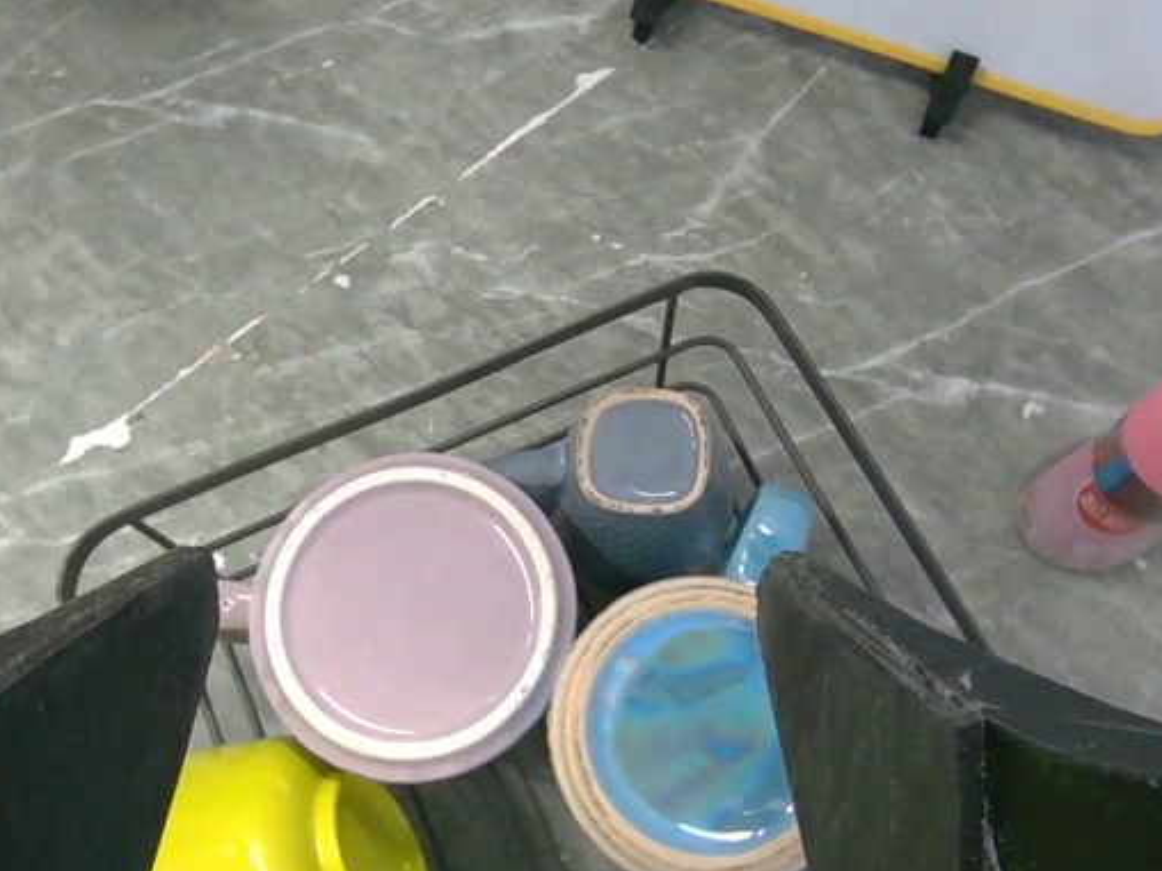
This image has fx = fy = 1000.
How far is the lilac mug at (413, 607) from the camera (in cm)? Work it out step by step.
True size ≈ 10.1 cm
Endpoints: (350, 771), (469, 462)
Size in the image = √((469 − 350)² + (771 − 462)²) = 331 px
Distance from the camera = focal length × true size / size in the image = 1000 × 10.1 / 331 = 30.5 cm
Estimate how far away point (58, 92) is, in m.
0.517
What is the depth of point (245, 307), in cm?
46.9
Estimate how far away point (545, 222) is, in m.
0.475
